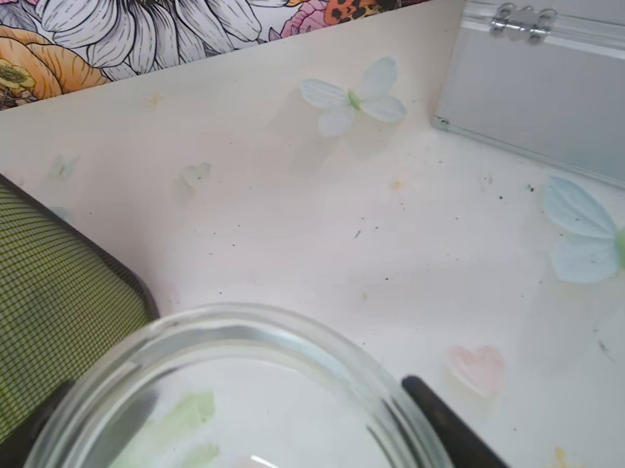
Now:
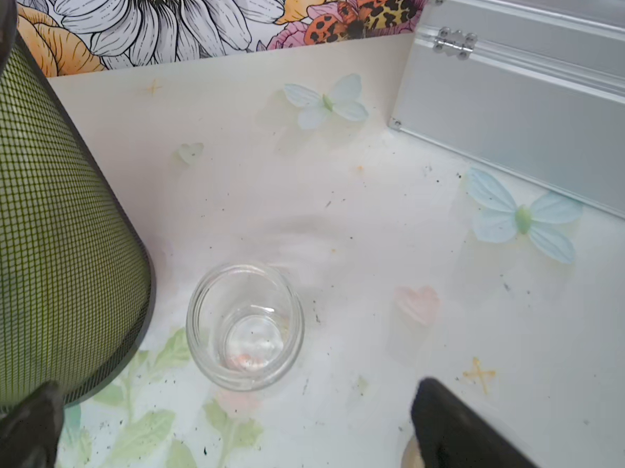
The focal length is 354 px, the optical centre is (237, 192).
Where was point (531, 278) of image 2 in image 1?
out of view
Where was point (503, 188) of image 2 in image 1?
[596, 203]
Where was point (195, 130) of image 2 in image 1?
[201, 147]
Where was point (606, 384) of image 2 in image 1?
out of view
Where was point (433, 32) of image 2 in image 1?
[488, 11]
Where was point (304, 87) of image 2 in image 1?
[325, 83]
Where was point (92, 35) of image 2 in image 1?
[87, 48]
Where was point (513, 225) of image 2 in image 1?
[611, 257]
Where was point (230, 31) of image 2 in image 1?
[236, 22]
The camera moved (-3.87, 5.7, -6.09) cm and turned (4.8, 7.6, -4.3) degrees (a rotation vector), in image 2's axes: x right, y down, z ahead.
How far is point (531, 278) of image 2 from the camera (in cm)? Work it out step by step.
In image 1: out of view, so can't triangulate
Depth by eye ~ 32.8 cm
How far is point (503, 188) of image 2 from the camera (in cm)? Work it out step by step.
In image 1: (596, 203)
Lens distortion: small
Corrected for the turn = (596, 203) rotated by (-4.8, -7.6, 4.3) degrees = (512, 252)
Parallax in y = 252 - 188 = 64 px
Pixels from centre = 252 - 192 = 60 px
Depth = (focal length * move down - pixels from centre * move ahead) / parallax = (354 * 5.7 - 60 * (-6.09)) / 64 = (2017.8 - (-365.4)) / 64 = 2383.2 / 64 = 37.2 cm
